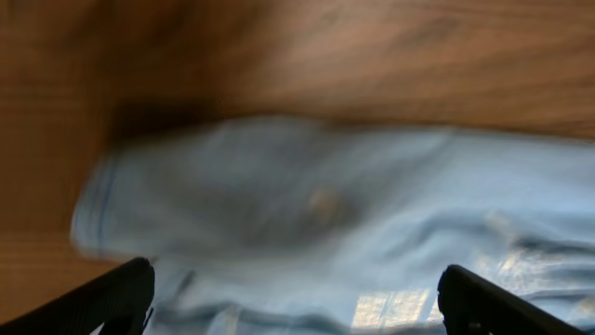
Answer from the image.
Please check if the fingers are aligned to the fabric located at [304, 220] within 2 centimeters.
no

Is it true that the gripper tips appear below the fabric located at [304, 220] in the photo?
yes

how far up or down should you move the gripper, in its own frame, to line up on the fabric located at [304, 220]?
3.2 centimeters down

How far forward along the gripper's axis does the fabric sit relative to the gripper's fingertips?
7.4 centimeters

